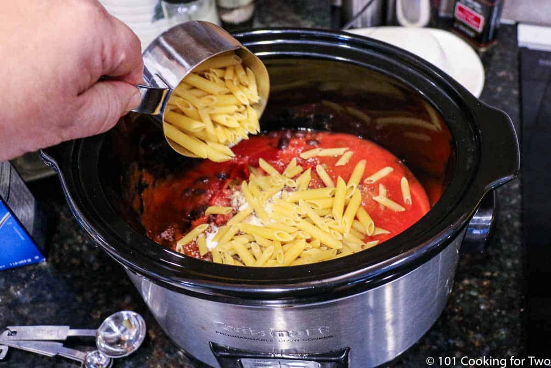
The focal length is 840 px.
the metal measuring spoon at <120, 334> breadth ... 47mm
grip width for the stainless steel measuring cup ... 88mm
